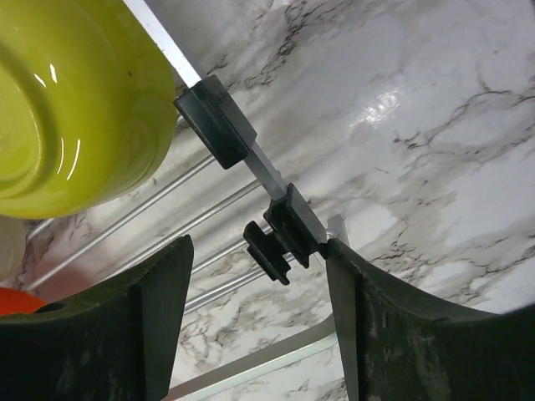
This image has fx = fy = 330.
[request] is the gripper right of the dish rack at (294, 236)
Options: No | Yes
[reply] No
[request] How far forward along the tool axis does the lime green bowl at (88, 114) sit relative to the gripper's fingertips?
Options: 0.9 inches | 0.5 inches
[reply] 0.9 inches
[request] If I'm looking through this camera, how far away is the dish rack?
Options: 8.9 inches | 13.4 inches | 5.9 inches | 20.2 inches
[reply] 5.9 inches
[request] distance left right from fingers to the lime green bowl?
Options: left by 2.5 inches | right by 2.5 inches
[reply] left by 2.5 inches
